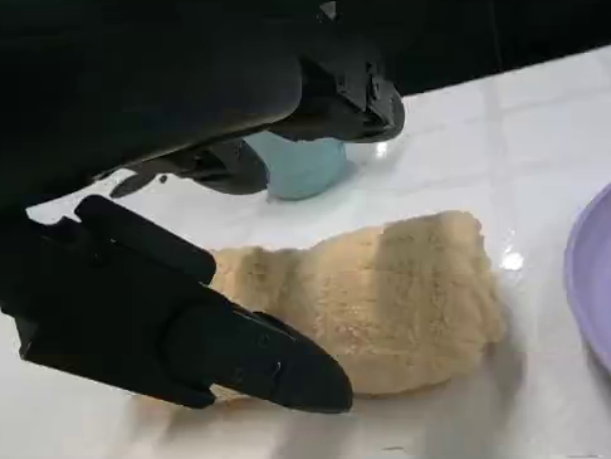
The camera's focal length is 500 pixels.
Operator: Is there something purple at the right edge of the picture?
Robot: Yes, there is.
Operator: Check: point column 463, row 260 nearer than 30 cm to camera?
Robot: Yes
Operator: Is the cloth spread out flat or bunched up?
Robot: The cloth is bunched up into a thick bundle.
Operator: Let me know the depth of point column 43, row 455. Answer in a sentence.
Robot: I'd estimate 24.6 cm.
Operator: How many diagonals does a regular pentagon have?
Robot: A regular pentagon has five diagonals.
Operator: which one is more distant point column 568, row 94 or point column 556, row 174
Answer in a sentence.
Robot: Point column 568, row 94, it's more distant.
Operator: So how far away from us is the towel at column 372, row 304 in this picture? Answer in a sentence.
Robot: It's roughly 17.7 cm from the lens.
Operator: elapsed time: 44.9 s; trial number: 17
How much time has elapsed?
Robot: 44.9 s
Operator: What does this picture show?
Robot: Dark gripper fingers reach over a shiny white surface with a tan cloth, a light blue object behind it and part of a round purple dish to the right.
